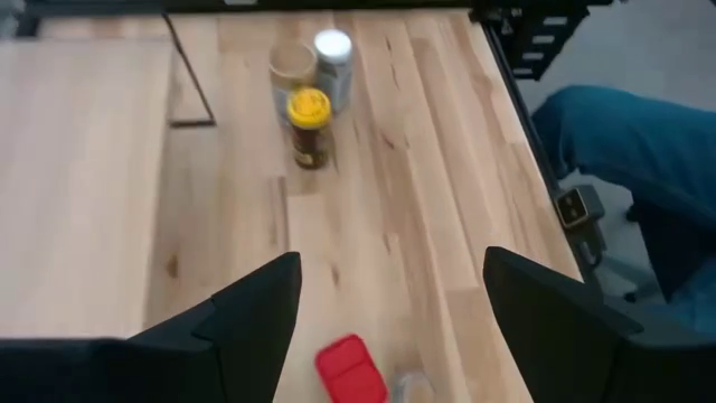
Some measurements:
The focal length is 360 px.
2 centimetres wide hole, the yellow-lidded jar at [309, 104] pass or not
No.
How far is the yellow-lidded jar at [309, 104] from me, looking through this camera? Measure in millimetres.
404 millimetres.
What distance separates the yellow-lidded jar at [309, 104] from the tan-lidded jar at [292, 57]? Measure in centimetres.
7.4 centimetres.
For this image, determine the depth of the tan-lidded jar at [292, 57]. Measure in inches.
17.0 inches.
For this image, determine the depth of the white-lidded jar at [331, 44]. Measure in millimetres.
446 millimetres.
